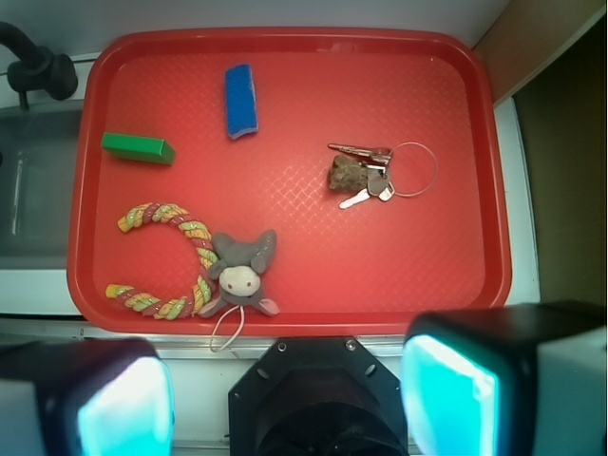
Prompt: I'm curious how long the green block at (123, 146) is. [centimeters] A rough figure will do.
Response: 6 centimeters.

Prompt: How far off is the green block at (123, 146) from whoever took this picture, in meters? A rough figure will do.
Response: 0.27 meters.

